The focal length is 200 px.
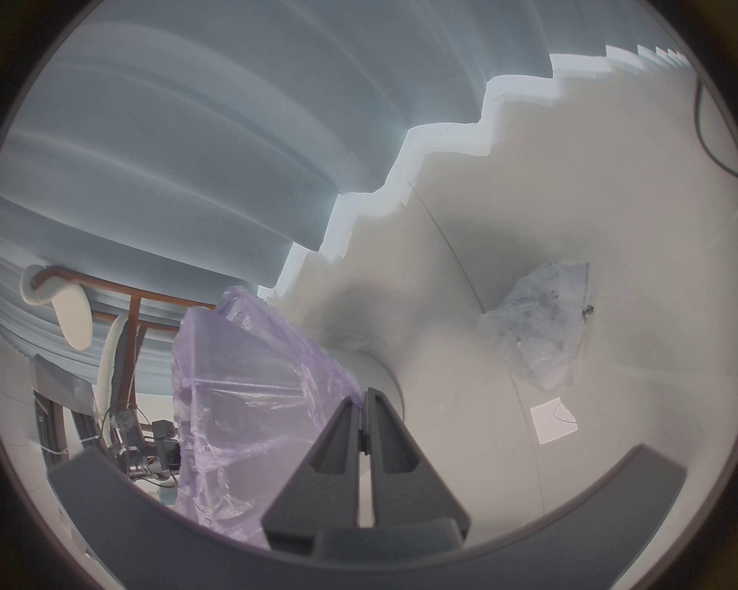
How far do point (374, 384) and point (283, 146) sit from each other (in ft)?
1.319

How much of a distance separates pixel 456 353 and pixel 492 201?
0.679ft

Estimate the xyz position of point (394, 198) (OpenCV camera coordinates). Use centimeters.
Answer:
(4.8, -17.7, 34.5)

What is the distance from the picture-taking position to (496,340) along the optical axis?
0.161m

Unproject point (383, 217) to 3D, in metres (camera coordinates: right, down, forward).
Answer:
(0.028, -0.140, 0.351)

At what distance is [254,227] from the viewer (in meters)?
0.430

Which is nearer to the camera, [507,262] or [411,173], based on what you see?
[507,262]

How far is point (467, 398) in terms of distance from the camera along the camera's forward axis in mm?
205

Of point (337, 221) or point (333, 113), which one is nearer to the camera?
point (333, 113)

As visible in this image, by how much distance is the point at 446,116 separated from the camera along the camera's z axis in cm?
24.5

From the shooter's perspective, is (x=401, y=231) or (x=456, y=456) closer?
(x=456, y=456)

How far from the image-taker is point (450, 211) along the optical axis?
0.268m

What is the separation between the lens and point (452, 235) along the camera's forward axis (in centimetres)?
26.1

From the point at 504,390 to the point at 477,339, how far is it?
0.066m

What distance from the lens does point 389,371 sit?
0.280 m

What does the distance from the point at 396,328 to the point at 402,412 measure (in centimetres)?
12.1

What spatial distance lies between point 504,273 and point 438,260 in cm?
9.1

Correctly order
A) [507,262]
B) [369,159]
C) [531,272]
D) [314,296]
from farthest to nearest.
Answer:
[314,296] > [369,159] > [507,262] > [531,272]

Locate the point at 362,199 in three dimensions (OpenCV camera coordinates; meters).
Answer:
(-0.013, -0.201, 0.400)

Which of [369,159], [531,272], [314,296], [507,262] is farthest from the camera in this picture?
[314,296]

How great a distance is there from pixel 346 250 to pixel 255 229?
0.807 feet

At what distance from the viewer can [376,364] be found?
28.0 centimetres

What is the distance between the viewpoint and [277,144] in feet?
0.905
